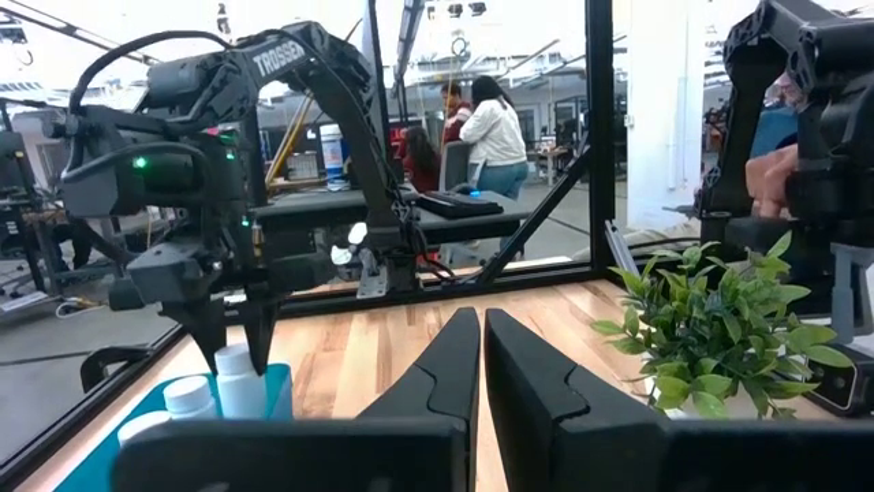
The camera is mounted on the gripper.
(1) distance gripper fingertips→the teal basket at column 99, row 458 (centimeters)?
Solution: That's about 38.0 centimeters.
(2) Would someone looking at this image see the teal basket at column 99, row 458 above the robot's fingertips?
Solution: No.
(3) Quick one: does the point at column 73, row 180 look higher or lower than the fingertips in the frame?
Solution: In the frame, the point at column 73, row 180 appears higher than the fingertips.
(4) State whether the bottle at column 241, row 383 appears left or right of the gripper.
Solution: Left, that's it.
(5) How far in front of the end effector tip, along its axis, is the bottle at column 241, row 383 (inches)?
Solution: Estimated 8.6 inches.
